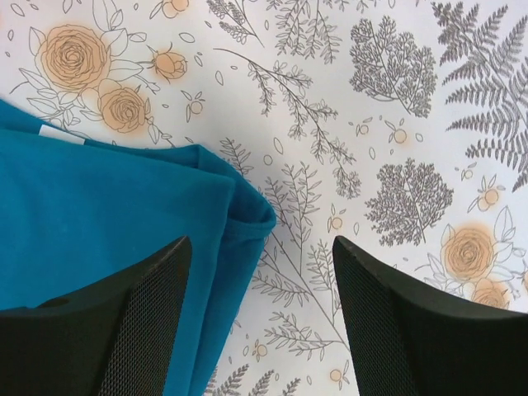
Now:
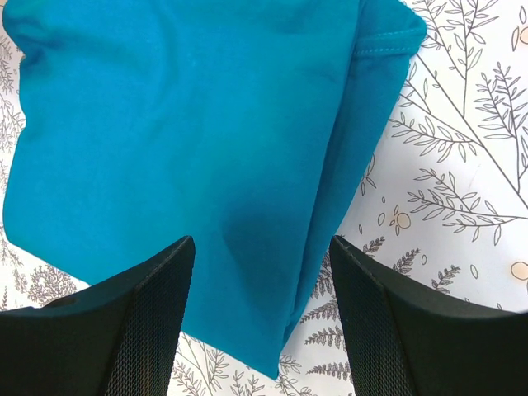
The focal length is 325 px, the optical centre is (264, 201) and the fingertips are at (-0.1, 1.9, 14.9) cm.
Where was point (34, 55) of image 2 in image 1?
out of view
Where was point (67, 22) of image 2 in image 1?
out of view
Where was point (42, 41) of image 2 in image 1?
out of view
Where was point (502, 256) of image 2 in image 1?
[325, 368]
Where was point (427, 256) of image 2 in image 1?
[279, 374]
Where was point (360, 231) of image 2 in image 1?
[230, 361]
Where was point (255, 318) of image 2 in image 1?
out of view
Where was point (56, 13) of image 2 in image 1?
out of view
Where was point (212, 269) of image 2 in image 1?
out of view
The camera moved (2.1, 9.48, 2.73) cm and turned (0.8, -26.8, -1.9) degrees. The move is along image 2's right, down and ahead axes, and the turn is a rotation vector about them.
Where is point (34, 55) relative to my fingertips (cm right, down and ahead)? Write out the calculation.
Same point in image 1: out of view, so can't triangulate
Depth ≈ 21.3 cm
Right of the camera ≈ -15.3 cm
Down from the camera ≈ -9.7 cm
Offset = (right, down, depth) - fingertips = (-15.3, -9.7, 21.3) - (-0.1, 1.9, 14.9) = (-15.2, -11.6, 6.4) cm
If I closed now, would that point be between the fingertips? no
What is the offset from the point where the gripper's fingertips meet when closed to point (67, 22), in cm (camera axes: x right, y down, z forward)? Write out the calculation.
Same point in image 1: out of view, so can't triangulate
Depth ≈ 19.6 cm
Right of the camera ≈ -12.1 cm
Down from the camera ≈ -10.9 cm
Offset = (right, down, depth) - fingertips = (-12.1, -10.9, 19.6) - (-0.1, 1.9, 14.9) = (-12.0, -12.8, 4.7) cm
If I closed now, would that point be between the fingertips? no
